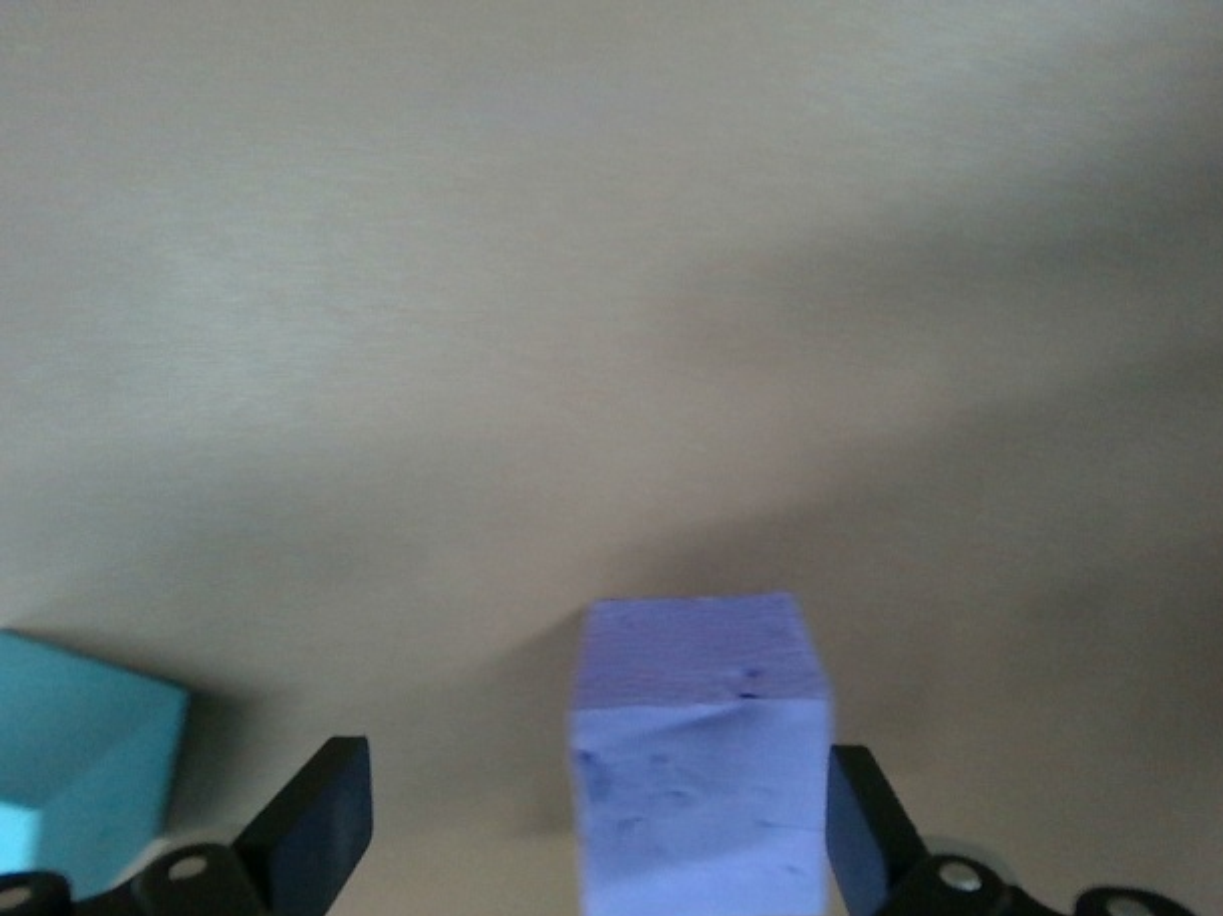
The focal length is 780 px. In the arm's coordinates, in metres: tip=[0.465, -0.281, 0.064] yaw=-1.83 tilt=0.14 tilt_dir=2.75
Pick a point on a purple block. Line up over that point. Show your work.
Purple block: at (703, 728)
Where the gripper would land: (604, 752)
Gap right in the picture ≈ 0.022 m
Gap up in the picture ≈ 0.006 m
Picture right, in the arm's axes = (cos(yaw), sin(yaw)) = (cos(-1.83), sin(-1.83)) = (-0.256, -0.967)
Picture up, in the arm's axes = (-sin(yaw), cos(yaw)) = (0.967, -0.256)
Move = gap right × picture right + gap up × picture up = 0.022 × (-0.256, -0.967) + 0.006 × (0.967, -0.256) = (0.000, -0.023) m
Goal = tip + move = (0.465, -0.281) + (0.000, -0.023) = (0.465, -0.304) m
Length of the move = √(0.000² + (-0.023)²) = 0.023 m
Lined up before the move (within 0.02 m)? 0.023 ≥ 0.02, so no
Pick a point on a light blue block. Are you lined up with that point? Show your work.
Light blue block: at (91, 732)
Where the gripper would land: (604, 752)
Gap right in the picture ≈ -0.144 m
Gap up in the picture ≈ -0.011 m, ignoring height (the point only appears above the landing spot because of the viewpoint)
Picture right, in the arm's axes = (cos(yaw), sin(yaw)) = (cos(-1.83), sin(-1.83)) = (-0.256, -0.967)
Picture up, in the arm's axes = (-sin(yaw), cos(yaw)) = (0.967, -0.256)
Move = gap right × picture right + gap up × picture up = -0.144 × (-0.256, -0.967) + (-0.011) × (0.967, -0.256) = (0.026, 0.142) m
Goal = tip + move = (0.465, -0.281) + (0.026, 0.142) = (0.491, -0.139) m
Length of the move = √(0.026² + 0.142²) = 0.144 m
Lined up (within 0.02 m)? 0.144 ≥ 0.02, so no
